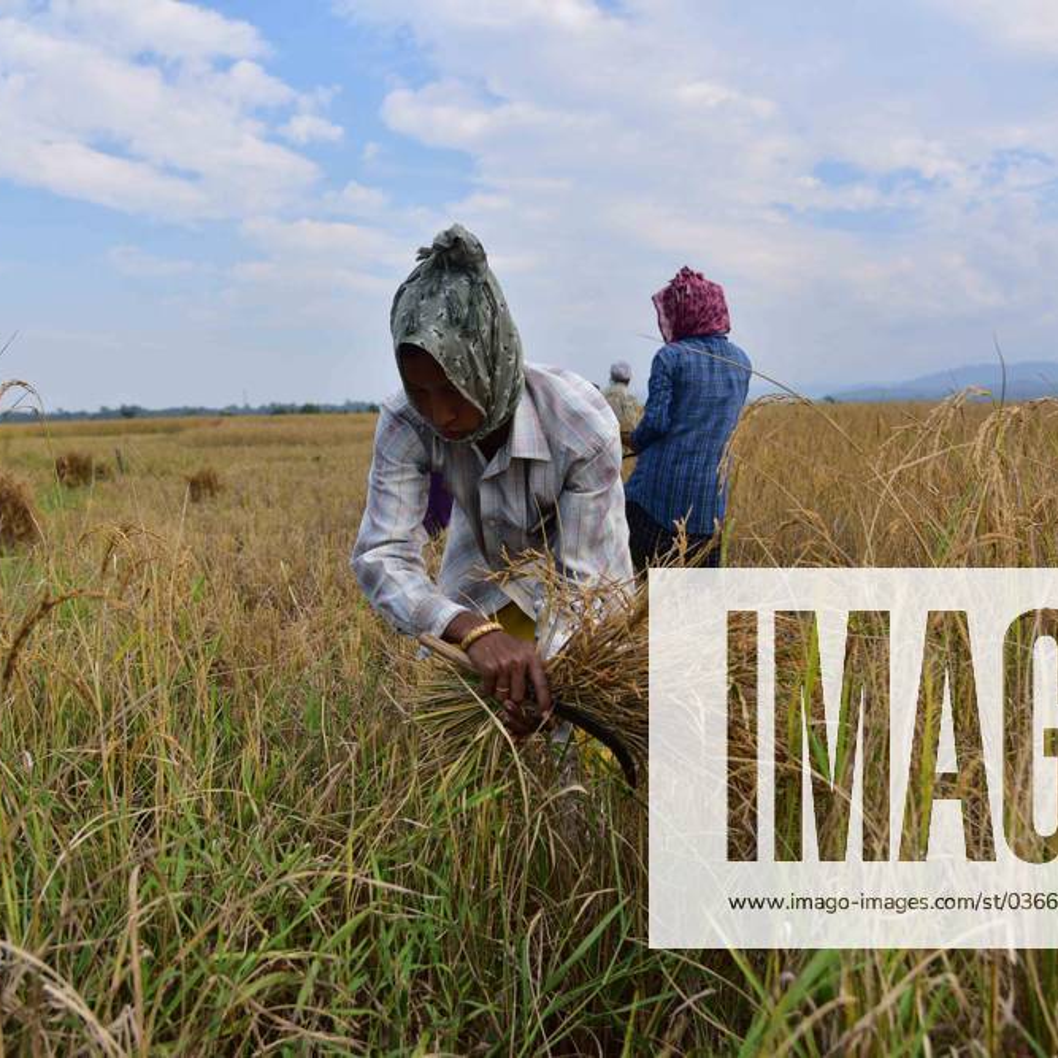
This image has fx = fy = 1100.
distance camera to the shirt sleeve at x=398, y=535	1.8 m
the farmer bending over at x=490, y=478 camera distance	1.8 m
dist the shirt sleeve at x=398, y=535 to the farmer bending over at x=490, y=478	0.2 m
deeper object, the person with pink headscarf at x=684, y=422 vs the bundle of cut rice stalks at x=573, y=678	The person with pink headscarf
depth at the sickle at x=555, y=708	1.5 m
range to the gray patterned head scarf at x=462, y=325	1.6 m
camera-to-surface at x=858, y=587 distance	1.4 m
